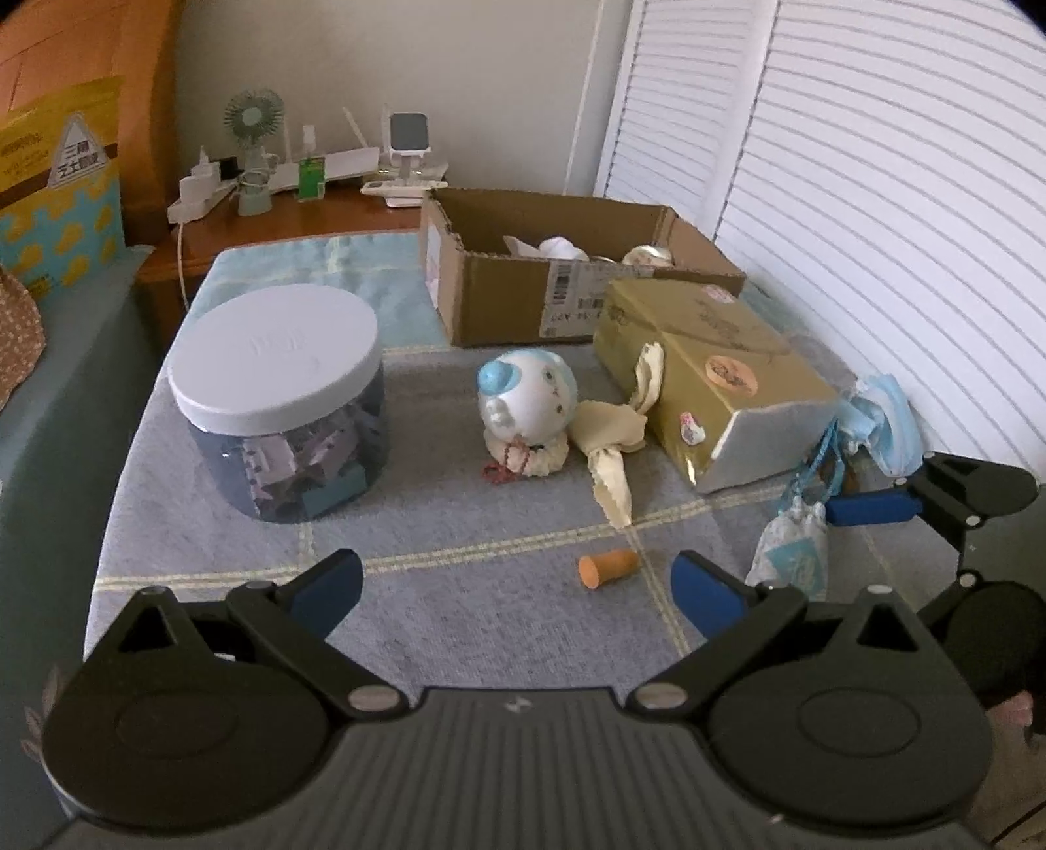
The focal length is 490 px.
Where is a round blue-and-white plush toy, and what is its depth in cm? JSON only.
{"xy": [528, 388], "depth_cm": 20.9}
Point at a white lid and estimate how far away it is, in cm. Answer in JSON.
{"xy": [274, 358], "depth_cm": 17.7}
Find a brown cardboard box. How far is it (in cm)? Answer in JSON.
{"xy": [491, 296], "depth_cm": 28.8}
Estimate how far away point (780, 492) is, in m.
0.254
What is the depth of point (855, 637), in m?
0.064
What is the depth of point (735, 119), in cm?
47.7
